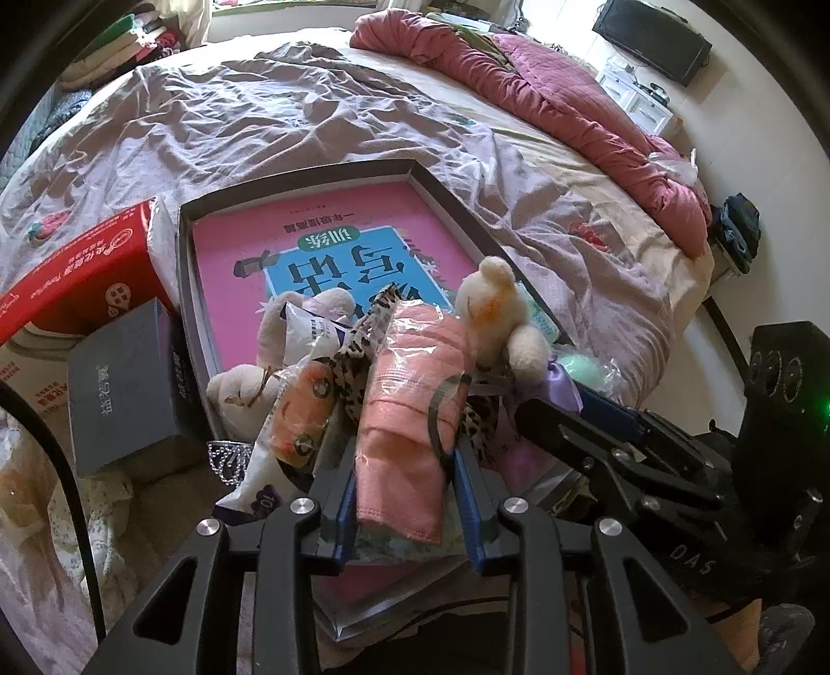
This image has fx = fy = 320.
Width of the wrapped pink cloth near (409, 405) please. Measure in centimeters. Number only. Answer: 3.4
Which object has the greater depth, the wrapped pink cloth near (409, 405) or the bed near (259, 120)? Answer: bed
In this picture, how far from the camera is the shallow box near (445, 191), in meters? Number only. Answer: 0.254
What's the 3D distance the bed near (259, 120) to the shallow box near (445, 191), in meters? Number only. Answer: 0.306
